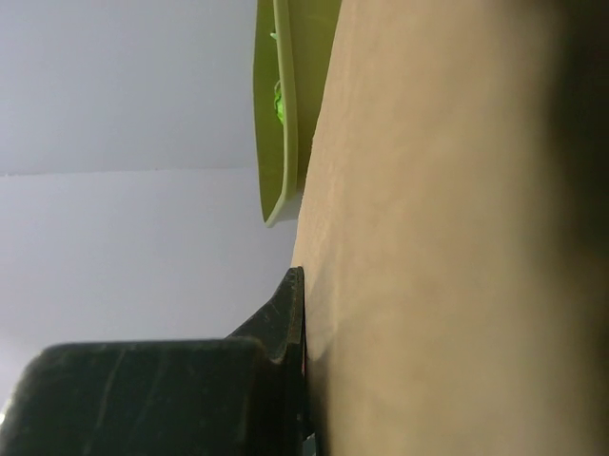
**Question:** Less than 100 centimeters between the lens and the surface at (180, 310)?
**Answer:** Yes.

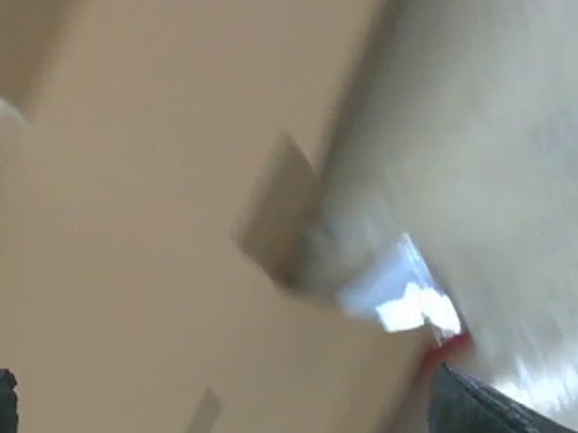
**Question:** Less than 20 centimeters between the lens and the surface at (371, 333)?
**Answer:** No.

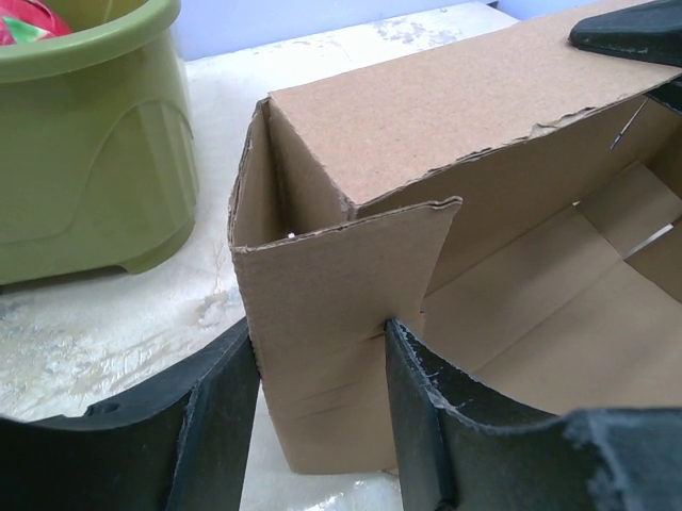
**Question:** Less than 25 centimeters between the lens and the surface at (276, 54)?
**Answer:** No.

